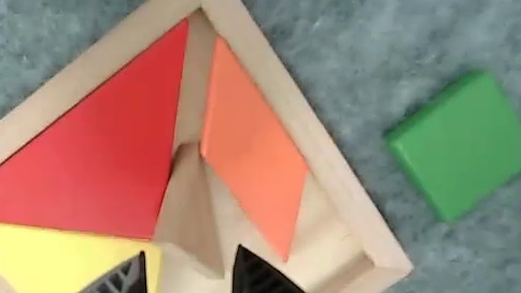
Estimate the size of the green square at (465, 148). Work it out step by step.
True span ~ 3.5 cm
Edge pixels: (432, 101), (495, 189)
Span in pixels = sqrt((495 - 432)**2 + (189 - 101)**2) = 108 px
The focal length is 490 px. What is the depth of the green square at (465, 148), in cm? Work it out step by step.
Depth = focal length * true span / span in pixels = 490 * 3.5 / 108 = 15.9 cm
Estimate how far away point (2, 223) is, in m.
0.154
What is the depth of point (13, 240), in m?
0.154
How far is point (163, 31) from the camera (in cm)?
14.1
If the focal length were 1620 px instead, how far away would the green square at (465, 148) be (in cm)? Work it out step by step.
Depth = focal length * true span / span in pixels = 1620 * 3.5 / 108 = 52.5 cm
